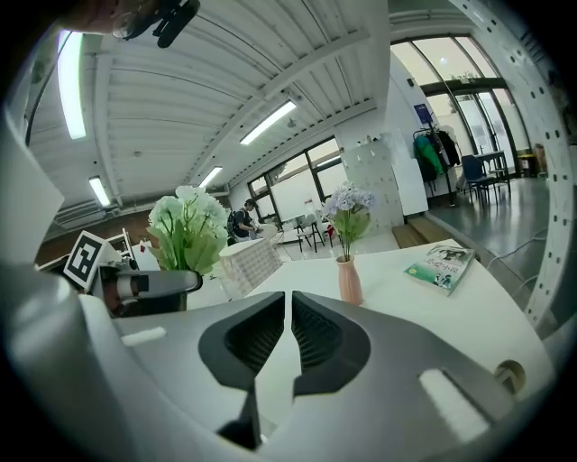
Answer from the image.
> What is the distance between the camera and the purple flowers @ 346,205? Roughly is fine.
26 centimeters.
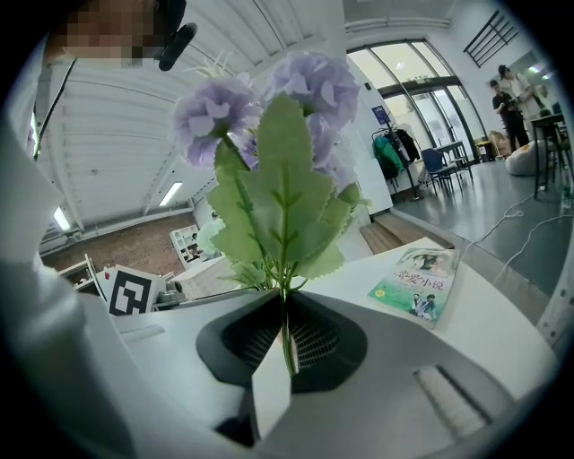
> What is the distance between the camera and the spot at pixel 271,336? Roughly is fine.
9 centimeters.
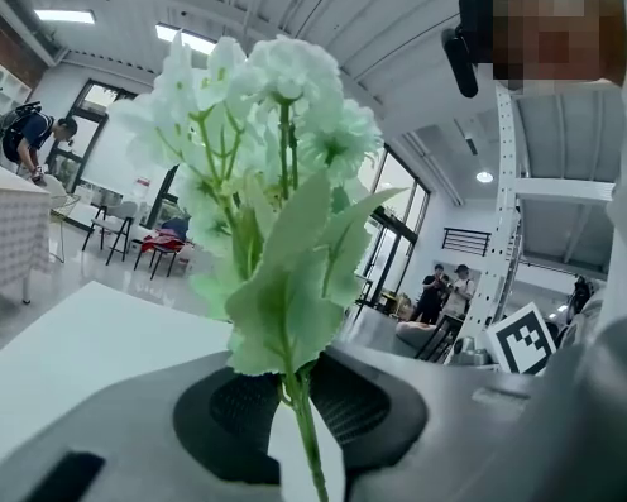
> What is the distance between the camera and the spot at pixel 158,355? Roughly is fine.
26 centimeters.
